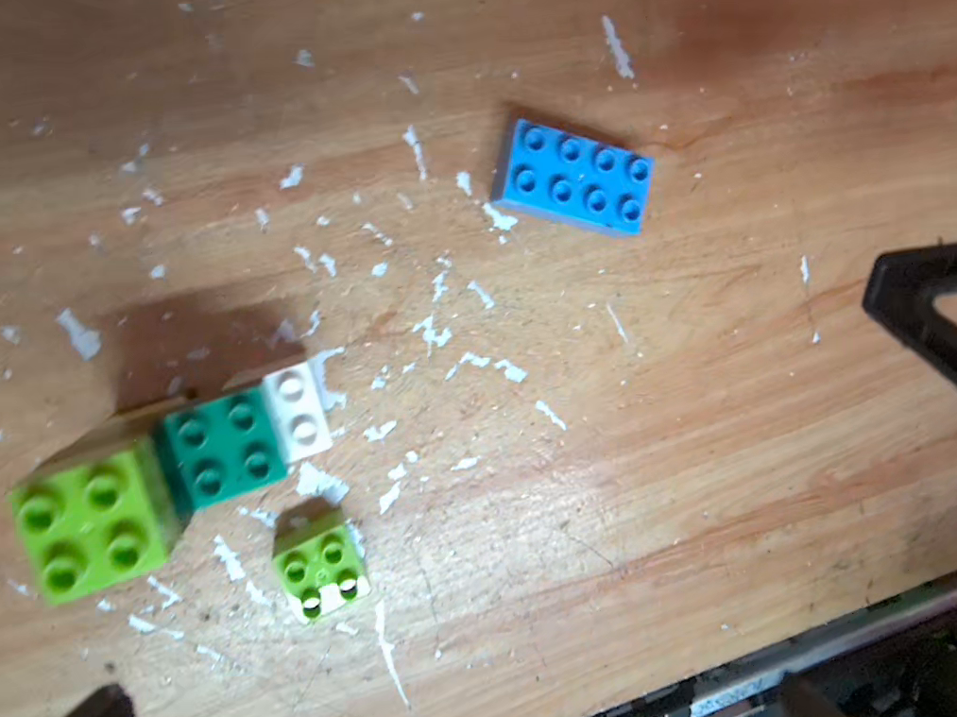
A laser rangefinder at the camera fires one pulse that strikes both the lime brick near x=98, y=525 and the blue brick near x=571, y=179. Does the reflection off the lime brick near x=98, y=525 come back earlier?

yes

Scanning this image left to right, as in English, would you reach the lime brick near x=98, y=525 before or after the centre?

before

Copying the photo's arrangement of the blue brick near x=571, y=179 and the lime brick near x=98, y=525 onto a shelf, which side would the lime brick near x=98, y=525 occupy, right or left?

left

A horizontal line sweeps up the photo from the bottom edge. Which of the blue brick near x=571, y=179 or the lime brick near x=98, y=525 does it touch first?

the lime brick

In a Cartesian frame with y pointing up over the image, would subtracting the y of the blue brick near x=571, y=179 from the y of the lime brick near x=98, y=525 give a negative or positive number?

negative

